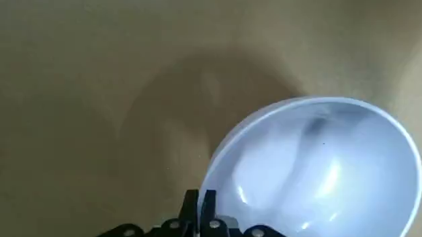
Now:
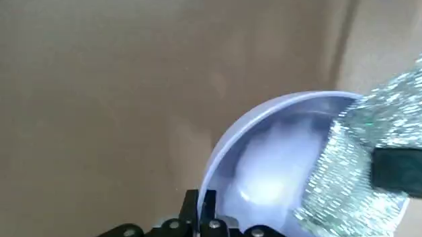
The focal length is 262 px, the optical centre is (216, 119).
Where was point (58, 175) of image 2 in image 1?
[40, 154]
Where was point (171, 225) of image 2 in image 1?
on the gripper
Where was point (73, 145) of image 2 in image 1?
[57, 121]
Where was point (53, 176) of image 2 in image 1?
[35, 156]
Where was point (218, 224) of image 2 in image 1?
on the gripper
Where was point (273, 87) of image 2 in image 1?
[274, 63]
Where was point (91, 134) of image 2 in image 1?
[77, 110]
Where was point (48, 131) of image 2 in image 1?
[29, 105]
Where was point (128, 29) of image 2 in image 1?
out of view
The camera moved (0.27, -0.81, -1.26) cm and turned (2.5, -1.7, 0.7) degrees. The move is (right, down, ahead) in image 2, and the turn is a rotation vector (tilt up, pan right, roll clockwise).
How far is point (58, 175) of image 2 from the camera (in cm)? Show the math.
In image 1: (40, 154)
Lens distortion: small
Without the rotation = (40, 154) rotated by (-2.5, 1.7, -0.7) degrees = (50, 167)
Disparity in x = 50 - 58 = -8 px, too small to triangulate
Depth by eye: about 18.7 cm
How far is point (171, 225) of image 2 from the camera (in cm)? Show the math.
In image 1: it moves with the camera, so can't triangulate
Depth by eye: about 10.8 cm
